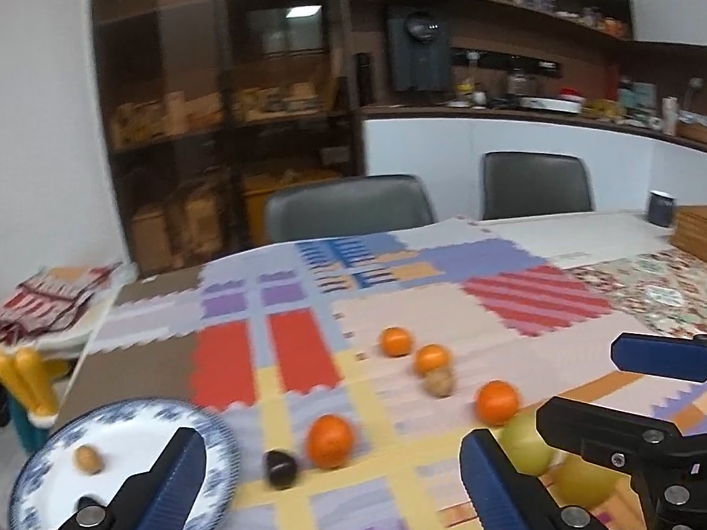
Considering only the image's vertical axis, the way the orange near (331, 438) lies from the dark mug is down.
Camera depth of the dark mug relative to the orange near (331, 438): farther.
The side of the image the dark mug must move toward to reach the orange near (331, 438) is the left.
